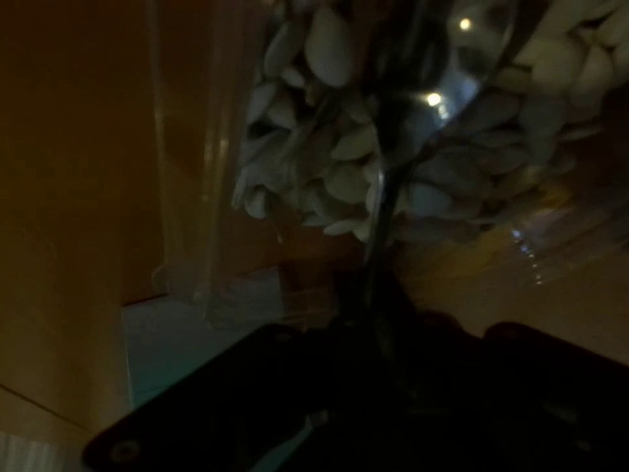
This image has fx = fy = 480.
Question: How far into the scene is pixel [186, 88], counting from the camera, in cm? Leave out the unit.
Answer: 14.9

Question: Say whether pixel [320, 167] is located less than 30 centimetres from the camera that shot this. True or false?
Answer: True.

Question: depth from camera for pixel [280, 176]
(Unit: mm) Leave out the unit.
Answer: 145

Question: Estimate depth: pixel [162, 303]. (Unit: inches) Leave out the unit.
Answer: 12.1

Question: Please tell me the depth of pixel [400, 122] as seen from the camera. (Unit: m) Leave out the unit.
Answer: 0.120

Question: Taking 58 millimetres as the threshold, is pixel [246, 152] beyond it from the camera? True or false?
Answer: True.

